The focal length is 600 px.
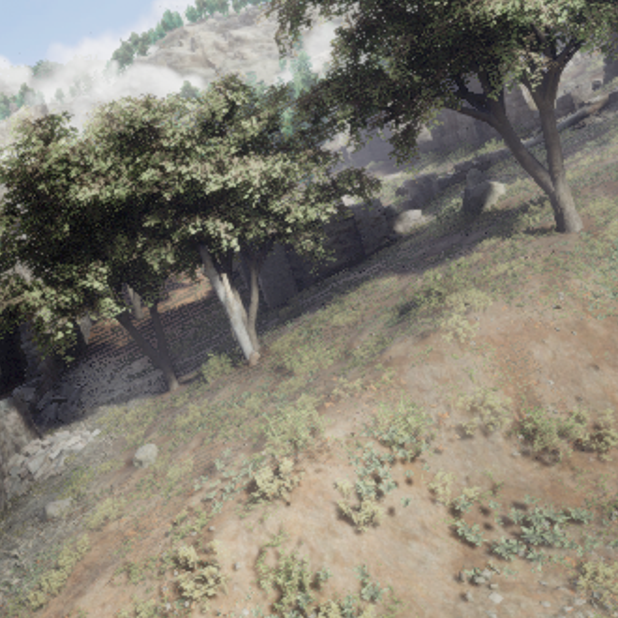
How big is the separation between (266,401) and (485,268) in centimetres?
650

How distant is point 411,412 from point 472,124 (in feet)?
117

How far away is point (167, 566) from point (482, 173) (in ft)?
85.2

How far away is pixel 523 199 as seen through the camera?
22.5 meters

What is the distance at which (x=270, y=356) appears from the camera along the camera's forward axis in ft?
59.0

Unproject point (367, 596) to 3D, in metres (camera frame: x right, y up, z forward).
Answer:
(0.81, -4.42, 9.92)

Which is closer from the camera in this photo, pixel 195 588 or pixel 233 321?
pixel 195 588

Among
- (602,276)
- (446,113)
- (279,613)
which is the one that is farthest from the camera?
(446,113)

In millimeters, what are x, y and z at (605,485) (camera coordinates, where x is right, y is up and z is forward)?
(5188, -3123, 12119)

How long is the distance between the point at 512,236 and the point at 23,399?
17.7 m

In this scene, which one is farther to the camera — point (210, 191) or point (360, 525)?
point (210, 191)

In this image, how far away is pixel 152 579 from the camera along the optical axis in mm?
10194

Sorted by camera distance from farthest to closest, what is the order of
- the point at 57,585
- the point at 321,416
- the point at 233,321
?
1. the point at 233,321
2. the point at 321,416
3. the point at 57,585

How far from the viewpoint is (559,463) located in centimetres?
1267

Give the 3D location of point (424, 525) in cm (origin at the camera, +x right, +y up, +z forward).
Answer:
(192, -379, 1142)

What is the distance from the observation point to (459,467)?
1253 centimetres

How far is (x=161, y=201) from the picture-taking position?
1626 centimetres

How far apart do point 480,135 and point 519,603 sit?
38.3 metres

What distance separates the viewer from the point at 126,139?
17.1m

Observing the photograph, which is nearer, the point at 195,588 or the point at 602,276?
the point at 195,588

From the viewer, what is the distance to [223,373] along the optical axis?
1850cm

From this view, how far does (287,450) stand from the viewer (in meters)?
12.4

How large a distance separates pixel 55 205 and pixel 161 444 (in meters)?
8.17
